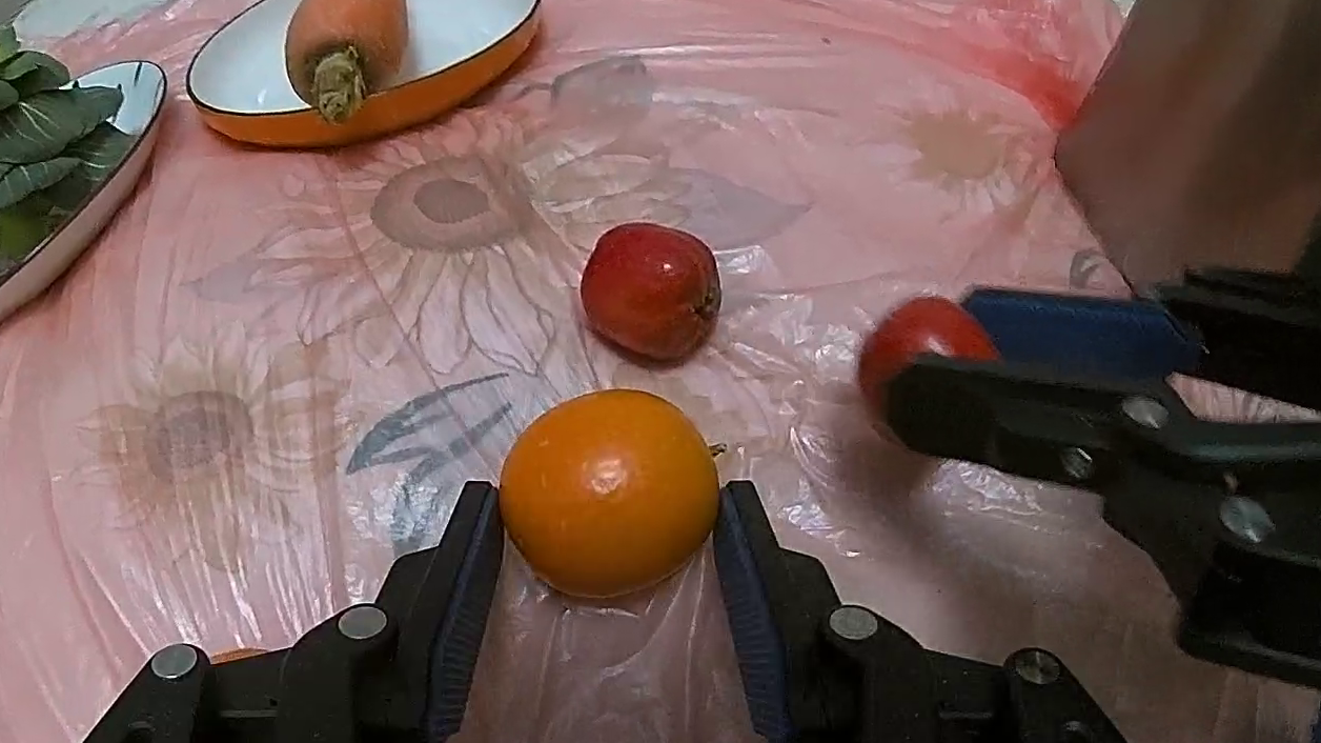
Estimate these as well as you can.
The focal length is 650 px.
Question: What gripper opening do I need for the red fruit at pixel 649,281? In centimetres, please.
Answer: That'd be about 3.4 cm.

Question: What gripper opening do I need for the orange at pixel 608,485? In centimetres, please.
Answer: That'd be about 3.9 cm.

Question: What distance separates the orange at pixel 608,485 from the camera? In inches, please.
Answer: I'd estimate 4.2 in.

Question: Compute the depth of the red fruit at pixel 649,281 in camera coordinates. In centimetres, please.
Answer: Depth: 15.1 cm.

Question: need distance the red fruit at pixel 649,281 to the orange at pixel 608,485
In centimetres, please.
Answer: I get 5.9 cm.

